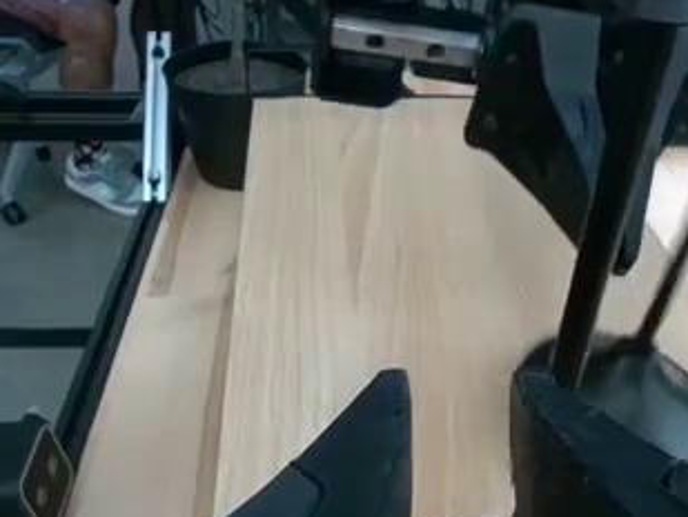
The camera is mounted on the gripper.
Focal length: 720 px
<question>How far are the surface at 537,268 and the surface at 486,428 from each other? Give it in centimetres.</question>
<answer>Roughly 9.8 centimetres.</answer>
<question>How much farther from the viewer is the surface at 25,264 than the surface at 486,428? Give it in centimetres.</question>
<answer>Roughly 171.0 centimetres.</answer>
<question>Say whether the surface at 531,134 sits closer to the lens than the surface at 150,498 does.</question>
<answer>Yes.</answer>
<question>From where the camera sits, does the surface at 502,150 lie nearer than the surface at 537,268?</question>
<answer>Yes.</answer>
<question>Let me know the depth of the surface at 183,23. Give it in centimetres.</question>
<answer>Roughly 65.6 centimetres.</answer>
